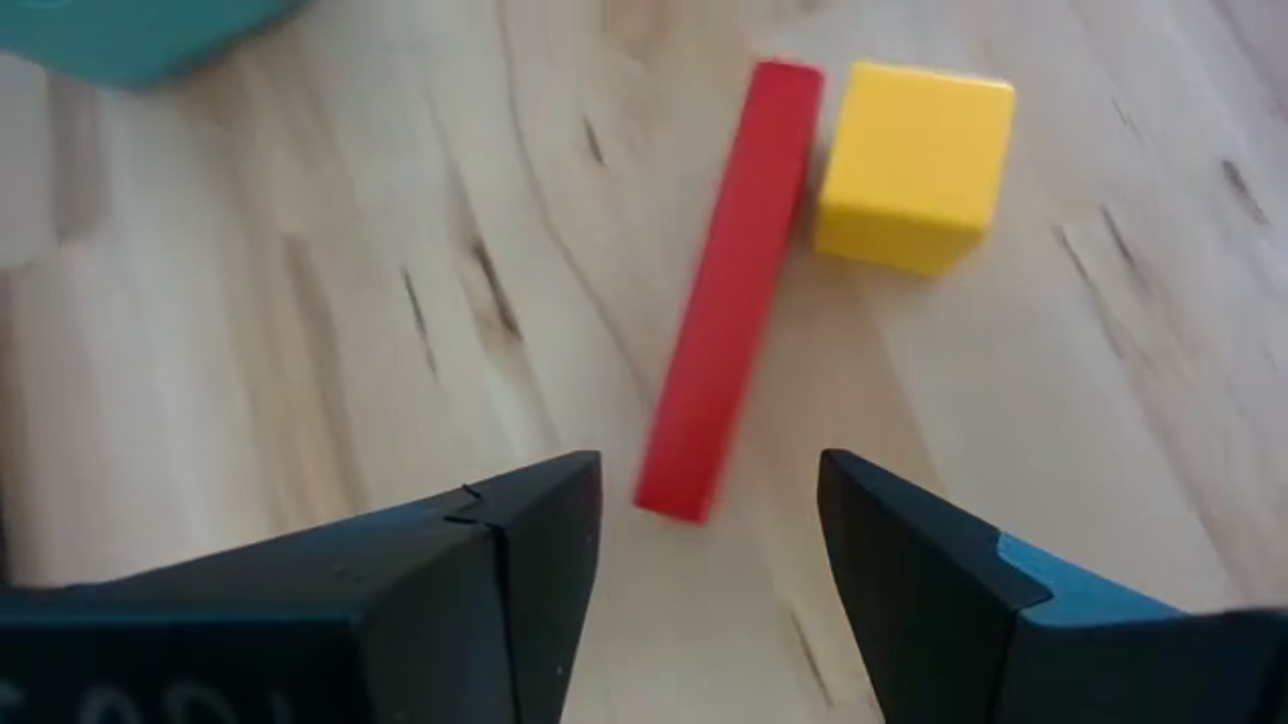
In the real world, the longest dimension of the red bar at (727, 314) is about 9 cm.
